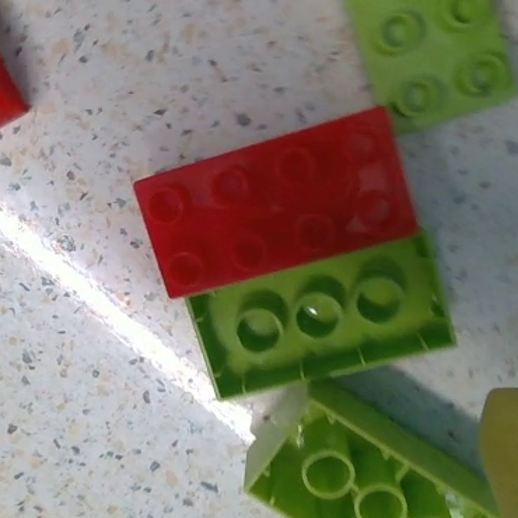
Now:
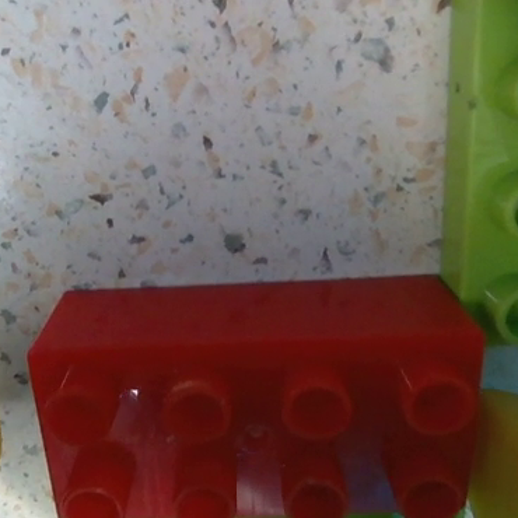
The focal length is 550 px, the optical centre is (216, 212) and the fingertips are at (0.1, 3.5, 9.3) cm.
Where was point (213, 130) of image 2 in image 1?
[214, 55]
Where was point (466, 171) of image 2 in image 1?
[356, 29]
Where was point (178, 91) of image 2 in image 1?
[190, 38]
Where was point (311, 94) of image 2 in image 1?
[263, 19]
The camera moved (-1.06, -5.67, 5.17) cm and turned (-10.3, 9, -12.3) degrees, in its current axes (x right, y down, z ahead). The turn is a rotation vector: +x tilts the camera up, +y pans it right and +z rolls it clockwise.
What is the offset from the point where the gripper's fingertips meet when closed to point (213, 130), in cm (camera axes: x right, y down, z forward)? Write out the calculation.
In image 1: (214, 55)
Lens distortion: small
With the camera's turn undone = (214, 55) rotated by (10.3, -9, 12.3) degrees = (172, -66)
Shift in y = -66 - 130 = -196 px
Pixels from centre = -66 - 212 = -278 px
Depth = (focal length · move down - pixels from centre · move ahead) / shift = (550 · (-5.67) - (-278) · 5.17) / (-196) = (-3118.5 - (-1437.26)) / (-196) = -1681.24 / (-196) = 8.6 cm
Right of the camera = (x - centre x) · depth / focal length = (213 - 216) · 8.6 / 550 = 0.0 cm
Down from the camera = (y - centre y) · depth / focal length = (130 - 212) · 8.6 / 550 = -1.3 cm
Offset = (right, down, depth) - fingertips = (0.0, -1.3, 8.6) - (0.1, 3.5, 9.3) = (-0.1, -4.8, -0.7) cm
Would closing now pinch that exact spot? no
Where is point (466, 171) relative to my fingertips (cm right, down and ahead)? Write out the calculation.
In image 1: (356, 29)
Lens distortion: small
With the camera's turn undone = (356, 29) rotated by (10.3, -9, 12.3) degrees = (322, -53)
Shift in y = -53 - 171 = -224 px
Pixels from centre = -53 - 212 = -265 px
Depth = (focal length · move down - pixels from centre · move ahead) / shift = (550 · (-5.67) - (-265) · 5.17) / (-224) = (-3118.5 - (-1370.05)) / (-224) = -1748.45 / (-224) = 7.8 cm
Right of the camera = (x - centre x) · depth / focal length = (466 - 216) · 7.8 / 550 = 3.5 cm
Down from the camera = (y - centre y) · depth / focal length = (171 - 212) · 7.8 / 550 = -0.6 cm
Offset = (right, down, depth) - fingertips = (3.5, -0.6, 7.8) - (0.1, 3.5, 9.3) = (3.4, -4.1, -1.5) cm
Would closing now pinch that exact spot? no
